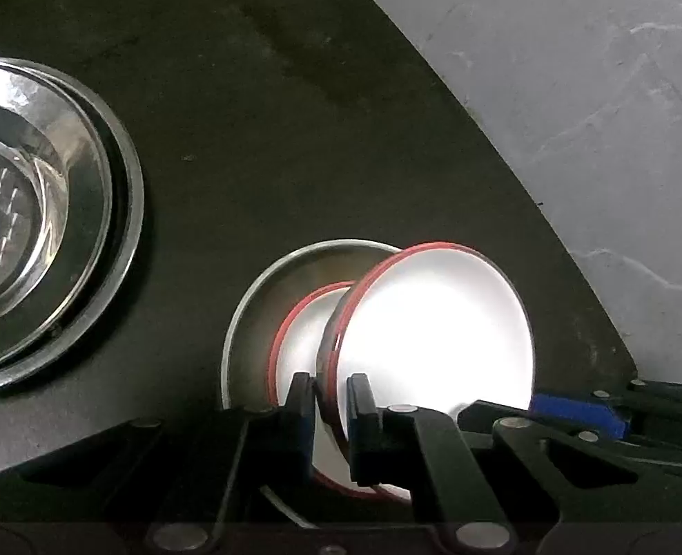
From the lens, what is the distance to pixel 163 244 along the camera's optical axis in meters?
0.241

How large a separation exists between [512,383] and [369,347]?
0.058m

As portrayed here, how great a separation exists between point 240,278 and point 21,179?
12.0 centimetres

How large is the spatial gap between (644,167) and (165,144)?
30.9 cm

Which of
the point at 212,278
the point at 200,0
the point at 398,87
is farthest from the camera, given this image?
the point at 398,87

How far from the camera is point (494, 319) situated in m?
0.189

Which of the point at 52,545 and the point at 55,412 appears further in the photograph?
the point at 55,412

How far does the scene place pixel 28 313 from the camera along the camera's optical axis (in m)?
0.177

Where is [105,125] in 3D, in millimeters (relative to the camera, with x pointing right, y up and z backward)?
(-111, 71, -218)

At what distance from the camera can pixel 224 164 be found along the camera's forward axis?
0.905ft

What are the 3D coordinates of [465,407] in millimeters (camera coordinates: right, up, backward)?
(46, -48, -182)

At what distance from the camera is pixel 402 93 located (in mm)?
368

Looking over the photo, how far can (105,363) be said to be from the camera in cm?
20.6

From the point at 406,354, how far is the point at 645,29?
26.9 centimetres

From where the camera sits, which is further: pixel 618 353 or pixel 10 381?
pixel 618 353

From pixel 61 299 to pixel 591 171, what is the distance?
34.4 centimetres

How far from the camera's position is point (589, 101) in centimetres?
31.9

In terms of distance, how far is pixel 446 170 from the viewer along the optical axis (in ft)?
1.151

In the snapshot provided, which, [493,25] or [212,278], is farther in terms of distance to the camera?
[493,25]

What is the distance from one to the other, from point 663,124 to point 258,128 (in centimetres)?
26.5

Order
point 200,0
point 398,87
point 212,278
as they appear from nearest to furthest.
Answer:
point 212,278
point 200,0
point 398,87

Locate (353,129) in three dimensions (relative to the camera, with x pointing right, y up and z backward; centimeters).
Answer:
(0.8, 9.7, -33.0)

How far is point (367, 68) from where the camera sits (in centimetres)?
36.5
